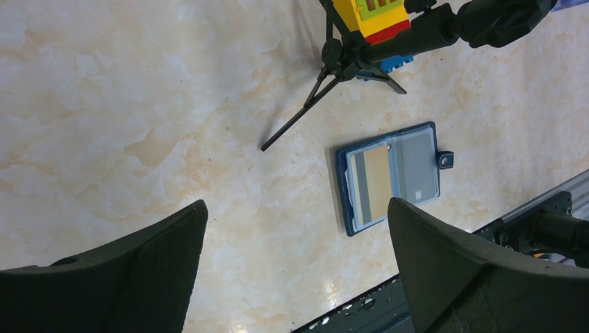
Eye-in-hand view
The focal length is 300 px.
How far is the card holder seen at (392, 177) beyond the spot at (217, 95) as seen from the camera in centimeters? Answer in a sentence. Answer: The card holder seen at (392, 177) sits 8.2 centimeters further back.
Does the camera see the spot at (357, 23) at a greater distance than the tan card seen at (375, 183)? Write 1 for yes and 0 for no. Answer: 0
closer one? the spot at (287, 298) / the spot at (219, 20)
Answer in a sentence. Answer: Pretty sure it's the spot at (219, 20).
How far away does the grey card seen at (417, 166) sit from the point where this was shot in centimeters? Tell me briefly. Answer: Estimated at 37.5 centimeters.
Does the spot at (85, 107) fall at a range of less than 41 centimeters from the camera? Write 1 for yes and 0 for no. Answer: 1
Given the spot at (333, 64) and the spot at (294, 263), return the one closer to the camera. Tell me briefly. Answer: The spot at (333, 64), by the look of it.
